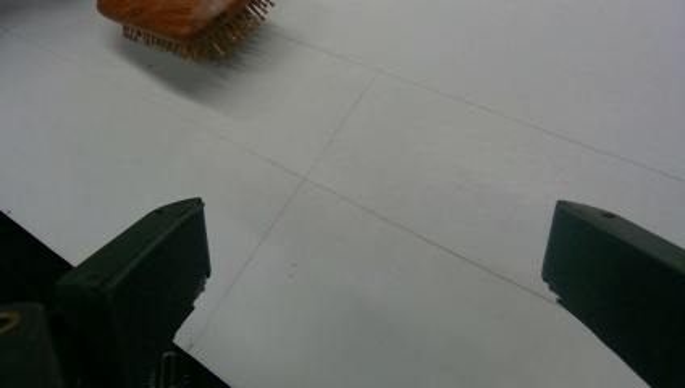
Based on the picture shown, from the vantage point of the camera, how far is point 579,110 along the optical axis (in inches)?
8.40

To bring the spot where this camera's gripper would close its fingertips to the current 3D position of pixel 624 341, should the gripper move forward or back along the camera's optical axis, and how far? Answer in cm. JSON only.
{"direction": "back", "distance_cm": 4.2}

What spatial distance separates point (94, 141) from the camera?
0.236m

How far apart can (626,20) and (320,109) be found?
0.220 meters

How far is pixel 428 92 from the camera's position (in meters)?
0.228

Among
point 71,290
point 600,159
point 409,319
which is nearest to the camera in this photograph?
point 71,290

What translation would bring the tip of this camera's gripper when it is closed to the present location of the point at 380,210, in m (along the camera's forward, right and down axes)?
(0.084, 0.013, 0.003)

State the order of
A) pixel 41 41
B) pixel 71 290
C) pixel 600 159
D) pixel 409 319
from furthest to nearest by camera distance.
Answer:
pixel 41 41 > pixel 600 159 > pixel 409 319 > pixel 71 290

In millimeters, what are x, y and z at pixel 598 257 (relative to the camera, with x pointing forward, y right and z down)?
(75, 55, 14)

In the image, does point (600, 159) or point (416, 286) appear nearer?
point (416, 286)

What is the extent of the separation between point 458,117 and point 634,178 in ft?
0.331

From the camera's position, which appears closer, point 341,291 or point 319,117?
point 341,291

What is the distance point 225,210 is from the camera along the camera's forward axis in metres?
0.205

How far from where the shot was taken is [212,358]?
17.1cm

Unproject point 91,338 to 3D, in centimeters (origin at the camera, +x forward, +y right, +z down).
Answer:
(6.0, -4.3, 2.5)

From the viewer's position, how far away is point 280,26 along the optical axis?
0.873 ft

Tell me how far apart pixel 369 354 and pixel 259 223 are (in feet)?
0.297

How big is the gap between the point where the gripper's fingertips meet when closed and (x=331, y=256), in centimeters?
8.1

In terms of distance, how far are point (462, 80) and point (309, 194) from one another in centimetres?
12.7

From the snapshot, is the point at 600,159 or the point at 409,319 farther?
the point at 600,159

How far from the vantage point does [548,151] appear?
0.668 ft

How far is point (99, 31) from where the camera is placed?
283 millimetres

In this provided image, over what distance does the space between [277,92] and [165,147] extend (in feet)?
0.267

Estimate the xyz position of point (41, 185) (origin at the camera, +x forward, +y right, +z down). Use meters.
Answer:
(0.225, -0.194, -0.005)

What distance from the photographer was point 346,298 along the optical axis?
17.8 cm

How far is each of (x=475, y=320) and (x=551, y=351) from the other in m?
0.035

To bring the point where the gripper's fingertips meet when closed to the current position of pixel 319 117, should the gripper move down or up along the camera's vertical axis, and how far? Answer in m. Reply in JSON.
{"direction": "up", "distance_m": 0.056}
